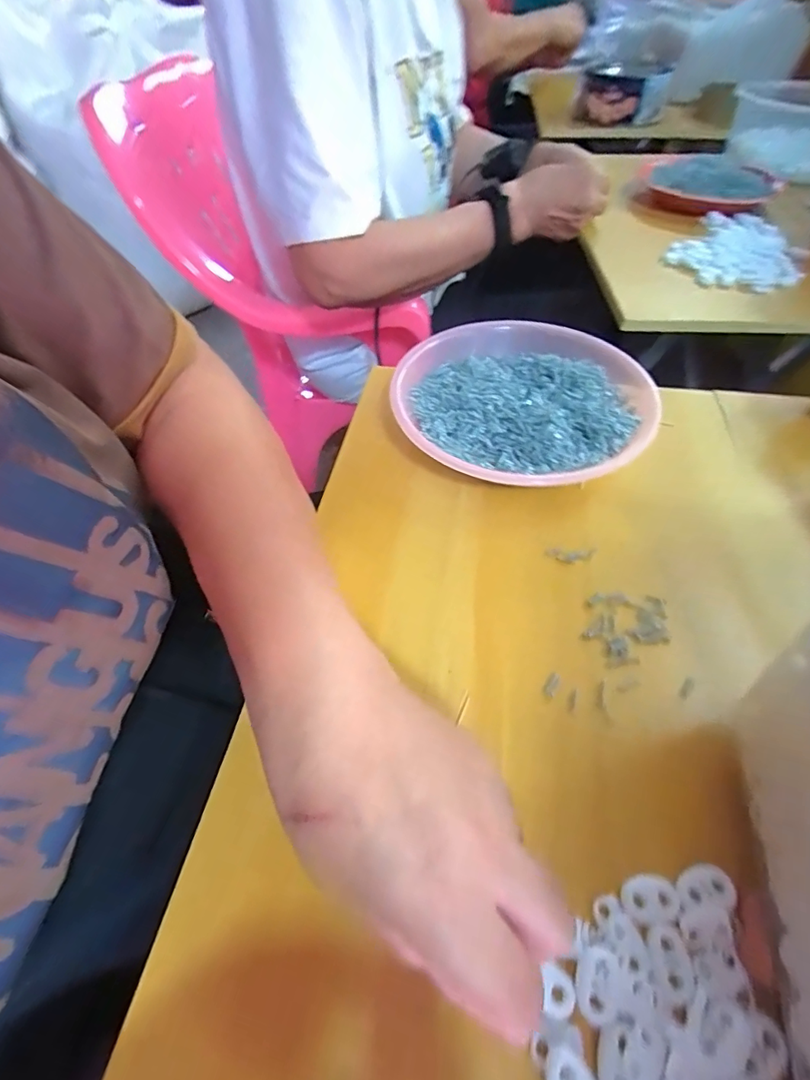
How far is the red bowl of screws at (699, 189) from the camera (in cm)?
66.8
